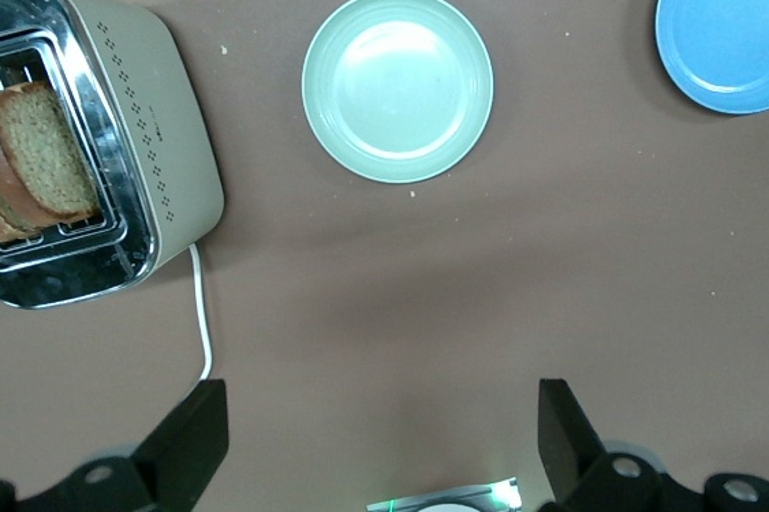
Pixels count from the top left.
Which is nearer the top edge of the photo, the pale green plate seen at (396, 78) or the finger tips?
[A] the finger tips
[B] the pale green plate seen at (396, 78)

[B]

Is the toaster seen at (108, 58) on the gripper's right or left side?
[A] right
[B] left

[B]

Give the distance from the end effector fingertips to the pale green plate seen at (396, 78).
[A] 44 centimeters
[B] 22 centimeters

[A]

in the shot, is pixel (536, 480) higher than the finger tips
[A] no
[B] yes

[A]

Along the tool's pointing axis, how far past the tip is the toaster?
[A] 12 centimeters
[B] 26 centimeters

[B]

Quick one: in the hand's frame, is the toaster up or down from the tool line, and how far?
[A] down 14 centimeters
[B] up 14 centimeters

[B]

